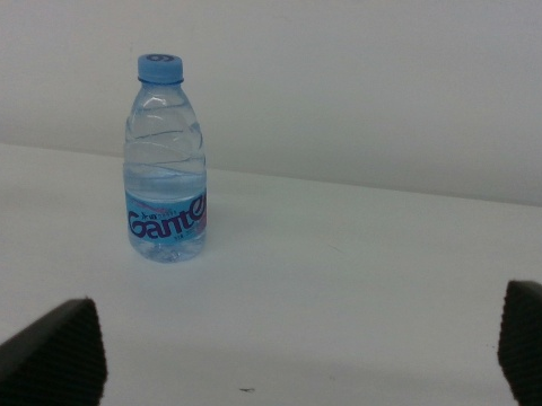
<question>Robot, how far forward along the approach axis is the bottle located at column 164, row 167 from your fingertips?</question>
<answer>Estimated 10.6 in.</answer>
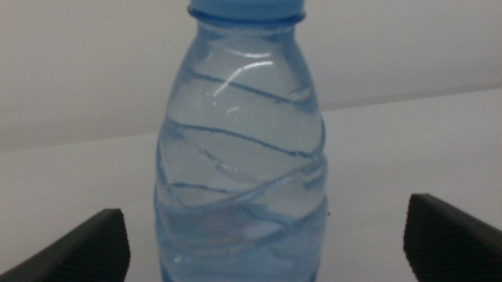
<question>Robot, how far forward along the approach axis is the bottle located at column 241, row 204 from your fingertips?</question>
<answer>Estimated 5.3 in.</answer>
